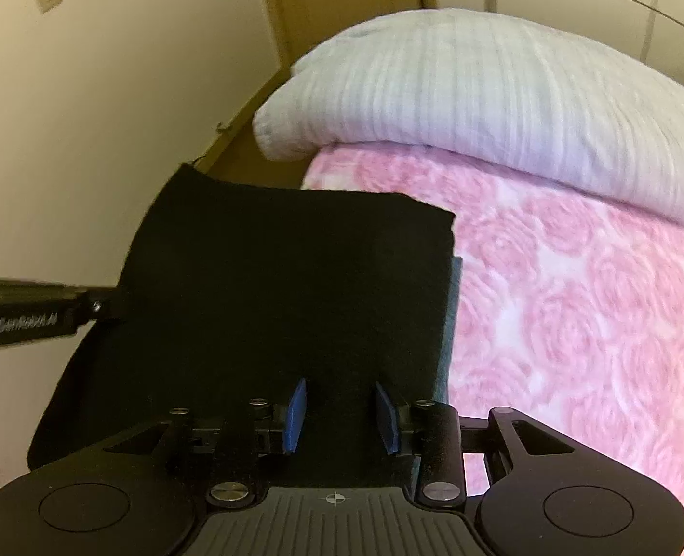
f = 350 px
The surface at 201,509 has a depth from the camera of 5.0 centimeters.
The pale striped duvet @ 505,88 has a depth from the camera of 45.1 centimeters.
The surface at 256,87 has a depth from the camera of 165.5 centimeters.
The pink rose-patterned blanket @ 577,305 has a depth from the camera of 38.5 centimeters.
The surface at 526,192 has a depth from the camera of 47.9 centimeters.
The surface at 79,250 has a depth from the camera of 96.0 centimeters.
